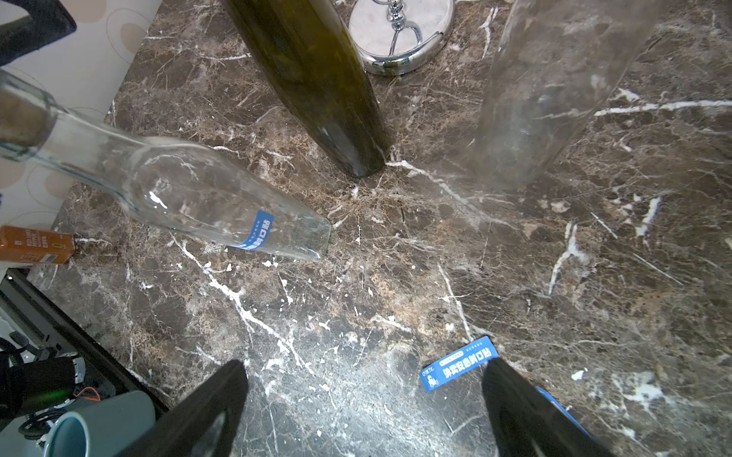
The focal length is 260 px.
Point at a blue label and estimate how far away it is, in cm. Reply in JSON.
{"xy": [469, 357], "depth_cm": 25.6}
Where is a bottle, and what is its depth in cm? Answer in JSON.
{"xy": [174, 183], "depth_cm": 15.5}
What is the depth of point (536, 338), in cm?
24.4
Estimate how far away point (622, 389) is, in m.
0.219
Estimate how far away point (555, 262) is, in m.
0.252
